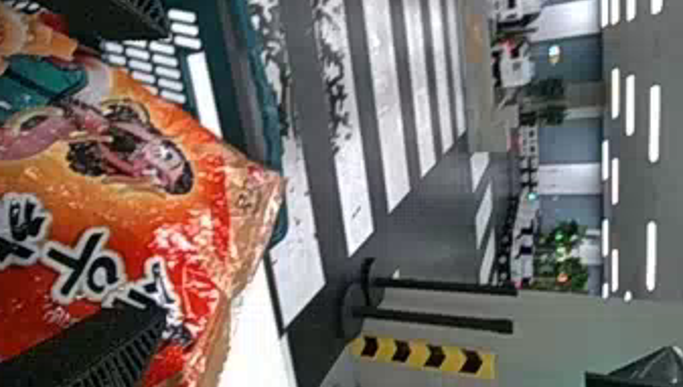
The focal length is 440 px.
How far away does the spot at pixel (404, 211) sit from the point where this was shot?
Answer:
353 cm
How far away does the spot at pixel (347, 331) sit from the point where this was shot?
Answer:
250 cm
How far away does the spot at pixel (463, 49) sit from the point where this was shot?
Answer:
599 cm
How far away does the spot at pixel (556, 9) sit from the point where this was shot?
Answer:
1172 cm
How far away does the spot at pixel (438, 363) sit from the point where this was shot?
Answer:
236 cm
How far away does the spot at pixel (355, 359) sit from the point where this was shot?
Answer:
261 cm
